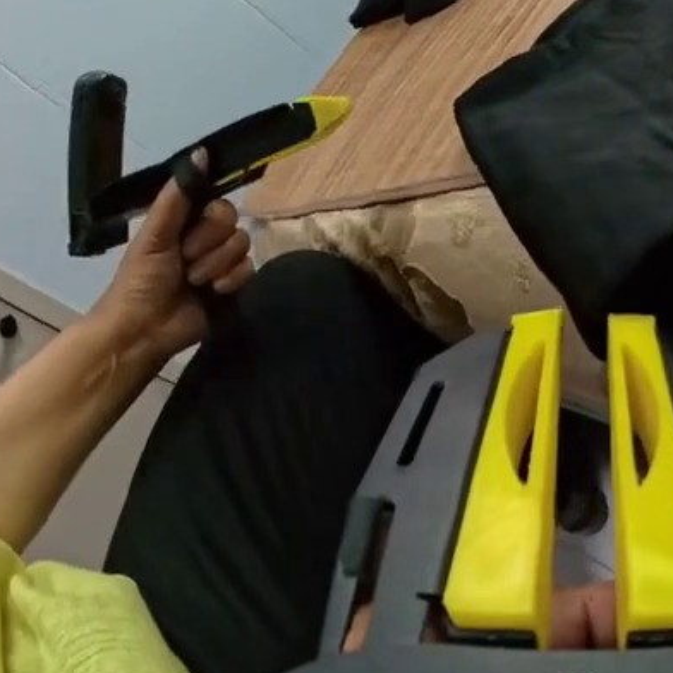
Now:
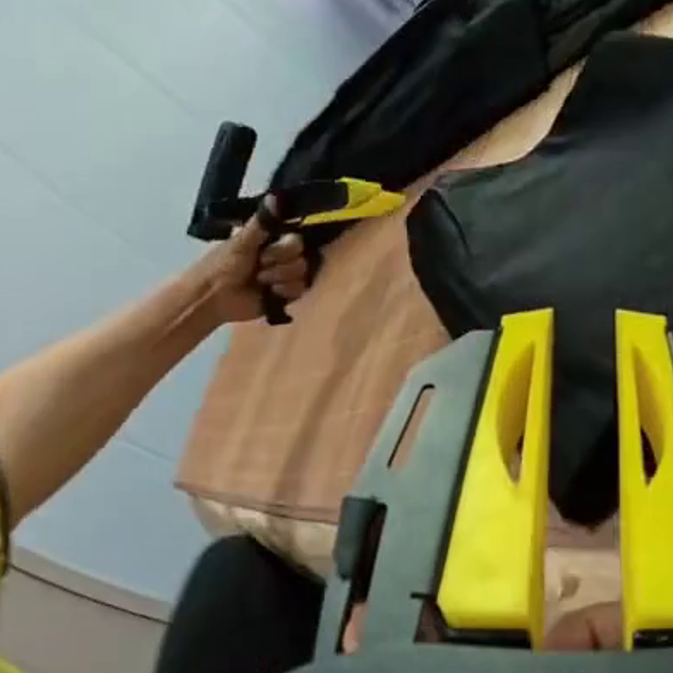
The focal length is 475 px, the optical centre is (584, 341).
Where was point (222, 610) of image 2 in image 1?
[276, 324]
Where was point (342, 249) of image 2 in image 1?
out of view
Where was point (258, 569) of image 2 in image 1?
[338, 281]
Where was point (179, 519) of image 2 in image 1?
hidden
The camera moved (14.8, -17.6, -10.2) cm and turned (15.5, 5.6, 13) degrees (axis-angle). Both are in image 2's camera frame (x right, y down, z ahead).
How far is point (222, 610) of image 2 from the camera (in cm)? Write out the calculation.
Same point in image 1: (276, 324)
Lens distortion: too large to triangulate
Depth: about 40.6 cm
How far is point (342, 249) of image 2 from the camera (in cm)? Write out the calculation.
Same point in image 1: out of view, so can't triangulate
Depth: about 77.3 cm
